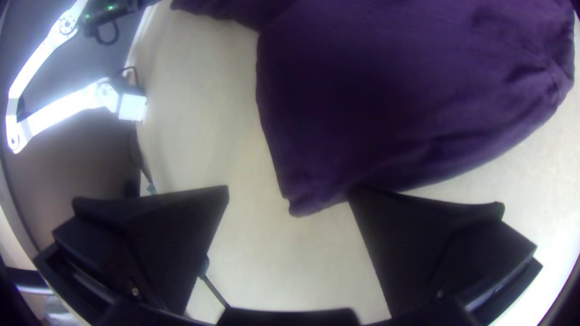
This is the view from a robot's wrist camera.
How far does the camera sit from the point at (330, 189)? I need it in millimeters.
116

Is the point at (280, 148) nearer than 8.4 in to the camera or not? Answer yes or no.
yes

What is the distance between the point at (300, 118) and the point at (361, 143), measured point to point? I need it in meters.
0.041

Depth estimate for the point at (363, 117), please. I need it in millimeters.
103

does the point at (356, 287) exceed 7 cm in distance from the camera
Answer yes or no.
yes

